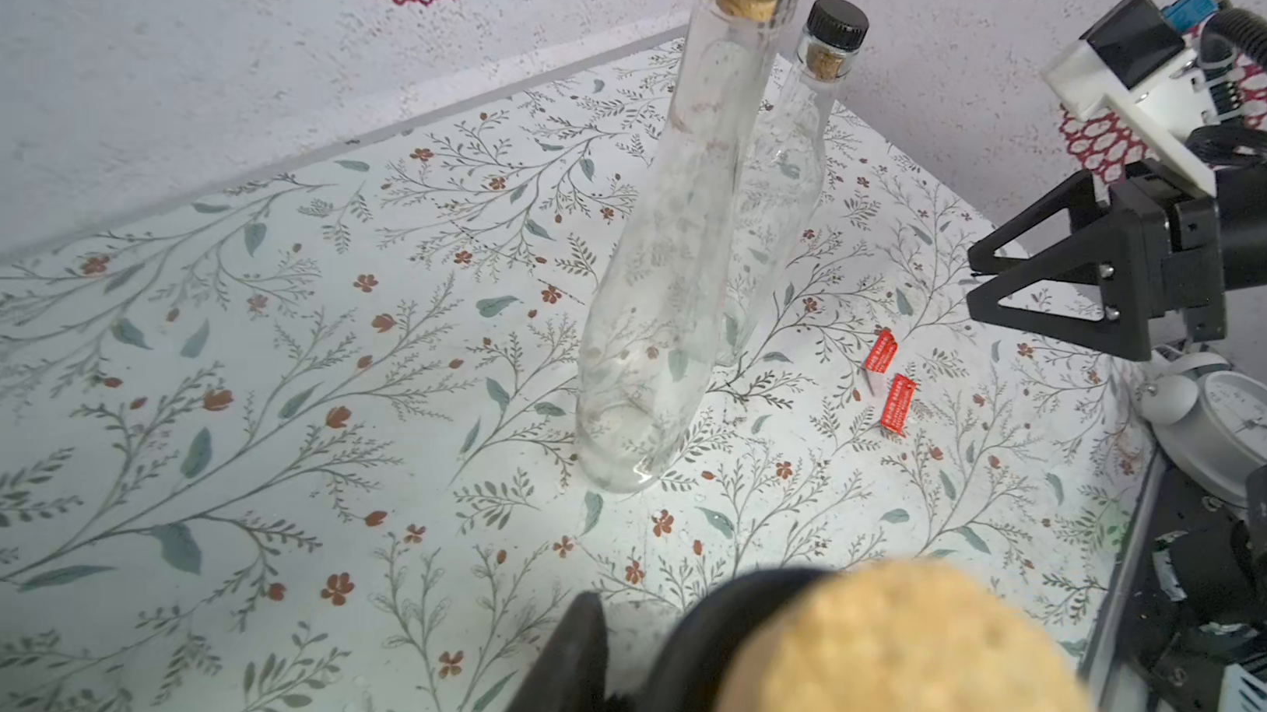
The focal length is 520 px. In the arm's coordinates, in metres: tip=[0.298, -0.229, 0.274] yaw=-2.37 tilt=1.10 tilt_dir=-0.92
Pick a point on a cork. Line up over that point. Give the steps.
Cork: pixel (889, 676)
Spot straight below the gripper: (711, 615)
Gap right in the image ≈ 0.008 m
Gap up in the image ≈ -0.010 m
Image right, in the arm's axes = (cos(yaw), sin(yaw)) = (cos(-2.37), sin(-2.37)) = (-0.717, -0.697)
Image up, in the arm's axes = (-sin(yaw), cos(yaw)) = (0.697, -0.717)
Move = gap right × image right + gap up × image up = 0.008 × (-0.717, -0.697) + (-0.010) × (0.697, -0.717) = (-0.013, 0.002) m
Goal = tip + move = (0.298, -0.229) + (-0.013, 0.002) = (0.285, -0.227) m
Distance to move = √((-0.013)² + 0.002²) = 0.013 m
Lined up before moving (within 0.02 m)? 0.013 < 0.02, so yes
